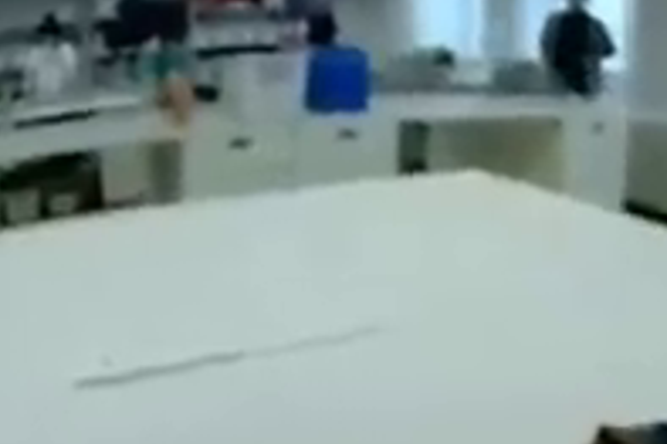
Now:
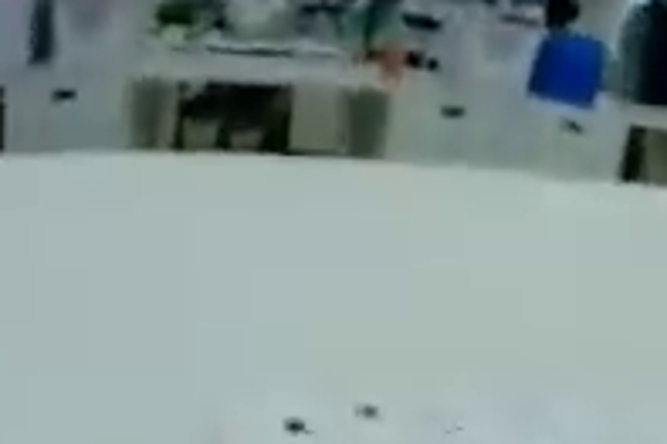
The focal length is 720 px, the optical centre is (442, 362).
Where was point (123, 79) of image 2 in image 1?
out of view
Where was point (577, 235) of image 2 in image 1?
[308, 229]
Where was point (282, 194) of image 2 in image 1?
[96, 245]
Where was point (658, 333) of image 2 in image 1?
[344, 280]
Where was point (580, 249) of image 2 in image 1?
[307, 238]
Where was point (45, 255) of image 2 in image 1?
out of view
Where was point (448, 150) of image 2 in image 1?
[241, 181]
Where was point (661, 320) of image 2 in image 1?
[351, 272]
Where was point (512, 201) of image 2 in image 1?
[265, 214]
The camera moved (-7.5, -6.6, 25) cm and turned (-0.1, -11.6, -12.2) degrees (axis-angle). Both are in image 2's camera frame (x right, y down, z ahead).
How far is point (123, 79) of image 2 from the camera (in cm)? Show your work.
Same point in image 1: out of view, so can't triangulate
Estimated depth: about 183.4 cm
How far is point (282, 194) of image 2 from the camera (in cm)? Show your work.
Same point in image 1: (96, 245)
Lens distortion: too large to triangulate
Estimated depth: about 66.9 cm
